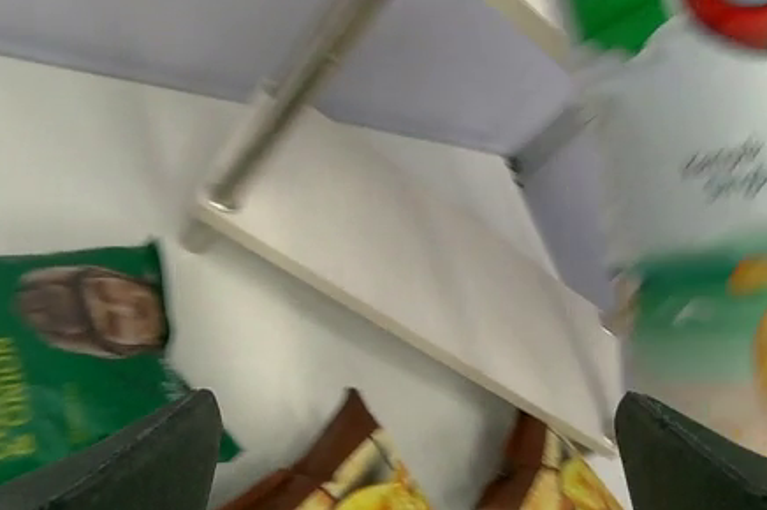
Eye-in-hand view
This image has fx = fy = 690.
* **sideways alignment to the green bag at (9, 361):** Left: 10 in
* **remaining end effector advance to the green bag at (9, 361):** 6 in
